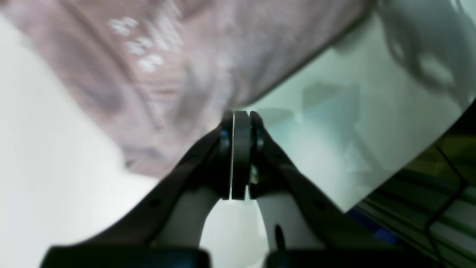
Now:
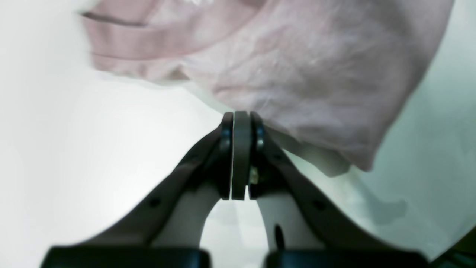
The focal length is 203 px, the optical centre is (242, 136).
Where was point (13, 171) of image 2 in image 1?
out of view
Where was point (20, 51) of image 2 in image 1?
out of view
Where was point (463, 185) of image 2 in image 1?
[396, 95]
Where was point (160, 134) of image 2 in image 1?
[10, 125]
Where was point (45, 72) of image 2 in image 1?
out of view
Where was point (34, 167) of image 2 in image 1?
out of view
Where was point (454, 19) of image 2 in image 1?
out of view
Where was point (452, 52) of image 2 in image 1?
out of view
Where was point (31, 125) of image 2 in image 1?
out of view
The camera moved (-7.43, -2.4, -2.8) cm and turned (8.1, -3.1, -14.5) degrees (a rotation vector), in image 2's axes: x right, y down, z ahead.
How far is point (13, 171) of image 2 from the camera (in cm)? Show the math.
Match in image 1: out of view, so can't triangulate
Estimated depth: about 15.9 cm
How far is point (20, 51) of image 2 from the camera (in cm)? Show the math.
Match in image 1: out of view, so can't triangulate
Estimated depth: about 15.9 cm
